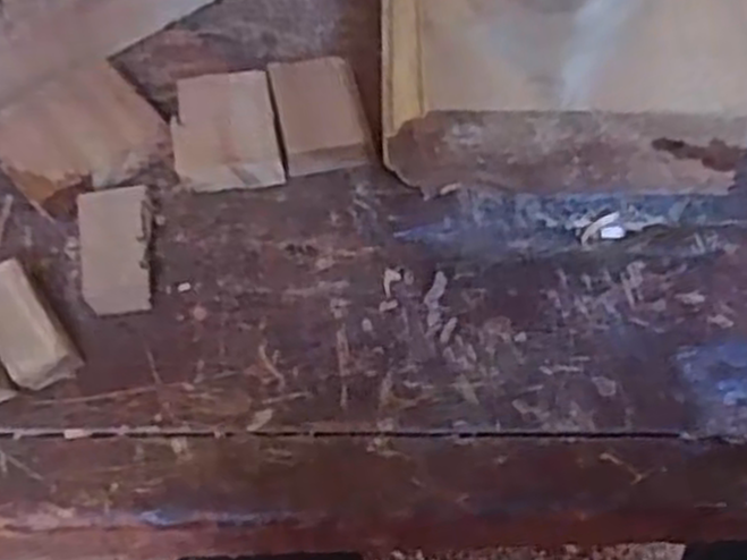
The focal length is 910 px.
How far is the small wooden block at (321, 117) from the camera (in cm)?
26.9
